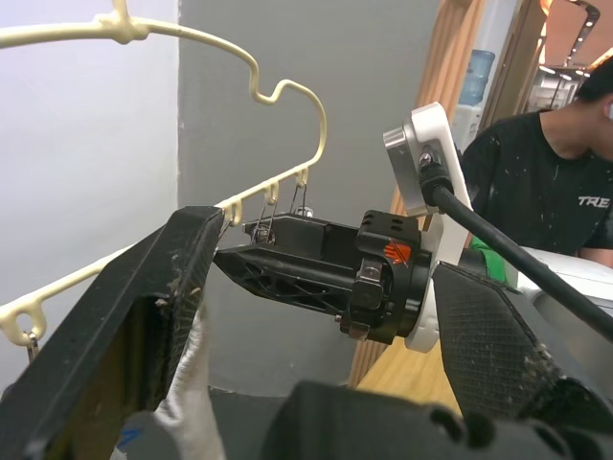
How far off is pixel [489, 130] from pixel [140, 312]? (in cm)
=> About 100.5 cm.
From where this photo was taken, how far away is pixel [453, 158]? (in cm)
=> Maybe 14.7 cm.
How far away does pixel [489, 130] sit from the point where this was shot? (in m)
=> The depth is 0.909 m.
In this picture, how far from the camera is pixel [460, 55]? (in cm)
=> 54.9 cm.
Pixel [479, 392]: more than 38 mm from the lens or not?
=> yes
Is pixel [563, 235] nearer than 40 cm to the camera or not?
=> no
